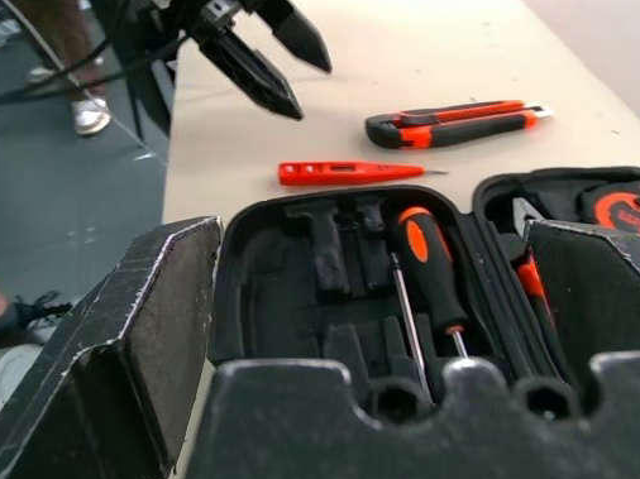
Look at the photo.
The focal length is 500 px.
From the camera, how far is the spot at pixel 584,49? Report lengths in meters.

0.477 m.

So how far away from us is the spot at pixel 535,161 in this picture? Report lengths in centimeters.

It's about 36.4 cm away.

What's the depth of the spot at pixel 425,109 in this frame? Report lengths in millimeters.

About 390 mm.

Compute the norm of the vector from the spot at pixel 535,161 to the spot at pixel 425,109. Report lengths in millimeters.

Estimated: 93 mm.

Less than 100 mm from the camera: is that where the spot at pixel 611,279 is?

Yes.

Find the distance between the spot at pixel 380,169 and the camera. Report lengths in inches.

Depth: 14.0 in.

